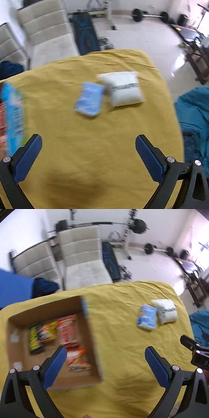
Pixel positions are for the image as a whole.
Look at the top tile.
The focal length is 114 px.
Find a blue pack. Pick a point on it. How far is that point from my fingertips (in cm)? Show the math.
Where the fingertips would meet: pixel (89, 134), depth ~ 12.9 cm
Blue pack: pixel (89, 99), depth ~ 31.9 cm
Ahead = object depth - fingertip depth = 31.9 - 12.9 = 19.0 cm
Right of the fingertips ~ 0.1 cm
Down from the fingertips ~ -4.5 cm
Distance = sqrt(ahead**2 + right**2 + down**2) = sqrt(19.0**2 + 0.1**2 + (-4.5)**2) = 19.5 cm
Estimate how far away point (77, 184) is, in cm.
26.6
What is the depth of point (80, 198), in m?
0.248
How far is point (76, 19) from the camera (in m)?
1.356
